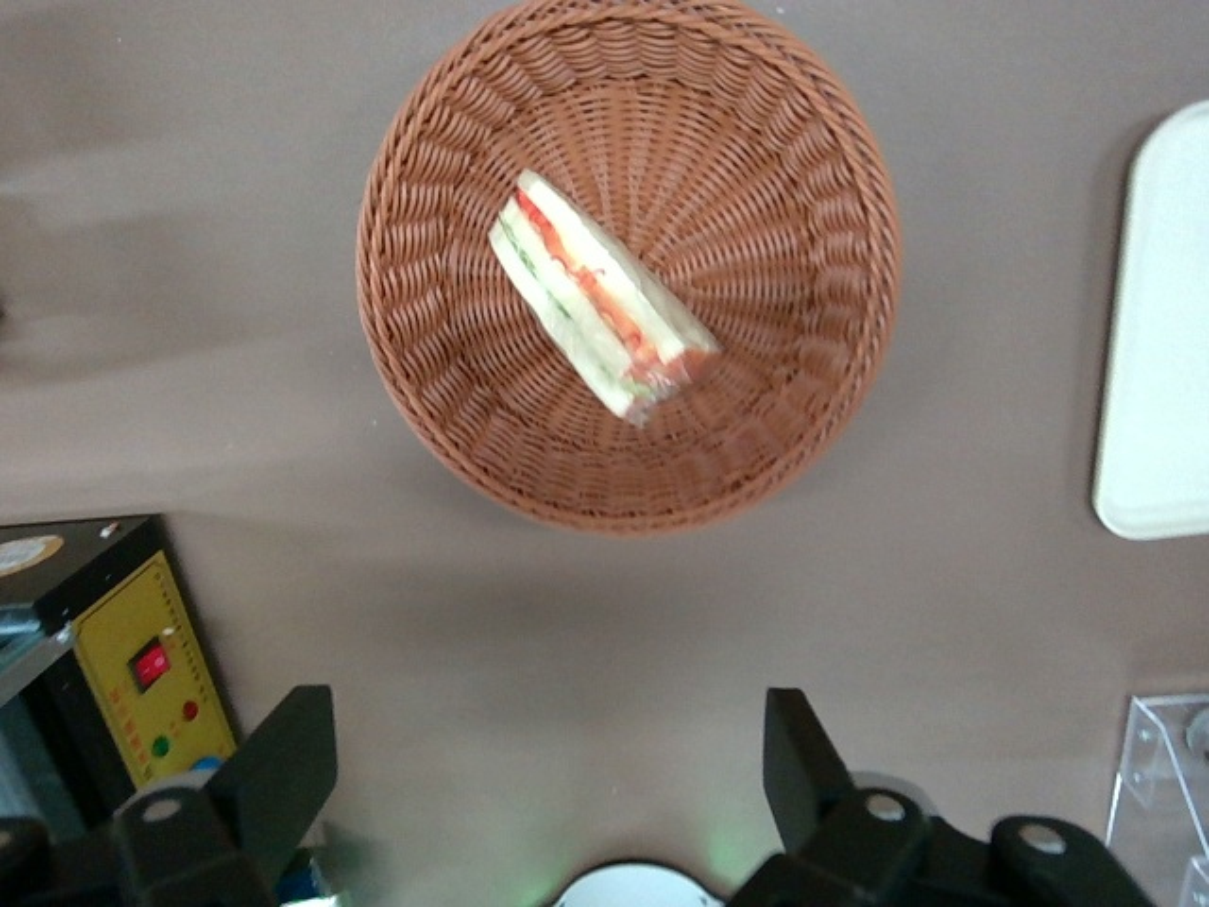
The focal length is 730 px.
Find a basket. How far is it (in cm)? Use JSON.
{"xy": [473, 437], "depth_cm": 44.6}
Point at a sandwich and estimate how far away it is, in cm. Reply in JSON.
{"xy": [595, 303], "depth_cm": 35.2}
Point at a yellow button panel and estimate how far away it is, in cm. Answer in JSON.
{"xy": [142, 671], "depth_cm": 48.4}
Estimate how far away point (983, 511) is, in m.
0.496
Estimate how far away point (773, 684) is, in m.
0.557
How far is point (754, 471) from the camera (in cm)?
43.8
